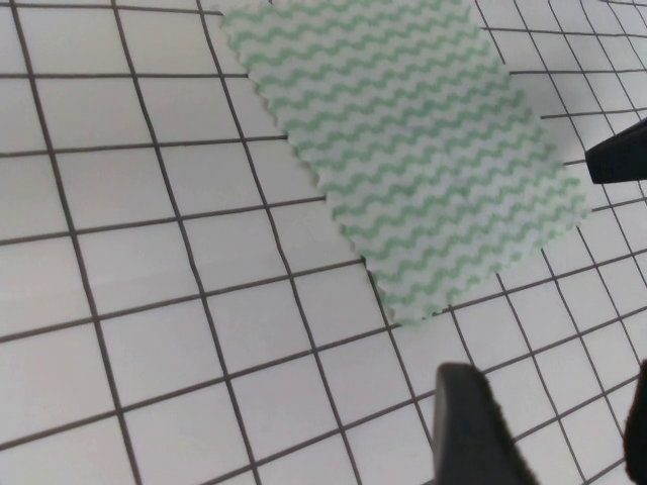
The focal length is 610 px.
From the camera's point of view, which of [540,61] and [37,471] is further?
[540,61]

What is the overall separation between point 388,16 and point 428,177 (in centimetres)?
12.3

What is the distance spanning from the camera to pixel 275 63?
1.165 feet

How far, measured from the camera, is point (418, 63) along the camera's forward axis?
417 millimetres

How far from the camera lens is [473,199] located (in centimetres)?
39.5

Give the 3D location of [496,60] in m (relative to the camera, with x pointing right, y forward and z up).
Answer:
(0.133, 0.461, 0.144)

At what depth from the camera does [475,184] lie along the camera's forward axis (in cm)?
40.1

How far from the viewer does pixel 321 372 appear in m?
0.299

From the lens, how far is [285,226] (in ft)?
1.051

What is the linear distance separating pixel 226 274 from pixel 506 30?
1.071 ft

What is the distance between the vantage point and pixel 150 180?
29.4cm

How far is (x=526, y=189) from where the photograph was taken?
0.423 m

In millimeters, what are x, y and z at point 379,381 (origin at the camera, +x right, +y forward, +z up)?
(30, 312, -66)

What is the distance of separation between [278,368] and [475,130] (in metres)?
0.229

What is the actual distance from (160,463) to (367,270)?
0.146 m

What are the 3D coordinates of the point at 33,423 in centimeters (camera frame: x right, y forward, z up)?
(-10.9, 23.4, -6.6)

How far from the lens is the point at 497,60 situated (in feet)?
1.516

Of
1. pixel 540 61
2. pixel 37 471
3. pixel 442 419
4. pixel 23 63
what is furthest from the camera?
pixel 540 61

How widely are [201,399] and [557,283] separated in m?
0.251

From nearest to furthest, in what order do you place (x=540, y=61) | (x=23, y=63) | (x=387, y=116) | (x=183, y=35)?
(x=23, y=63)
(x=183, y=35)
(x=387, y=116)
(x=540, y=61)

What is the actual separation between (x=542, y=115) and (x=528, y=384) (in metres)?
0.214

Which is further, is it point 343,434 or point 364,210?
point 364,210

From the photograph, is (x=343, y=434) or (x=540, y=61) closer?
(x=343, y=434)
